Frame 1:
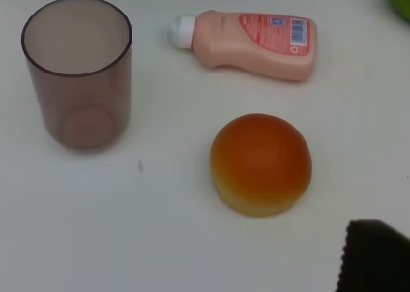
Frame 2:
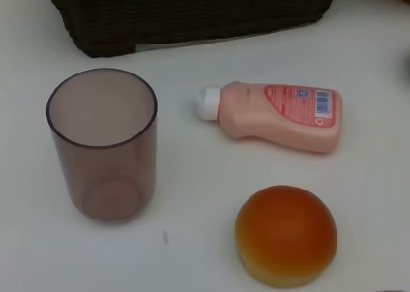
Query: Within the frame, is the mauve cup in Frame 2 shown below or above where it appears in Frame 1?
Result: below
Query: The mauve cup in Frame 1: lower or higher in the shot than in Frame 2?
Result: higher
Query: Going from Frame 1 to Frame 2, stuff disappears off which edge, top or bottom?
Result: bottom
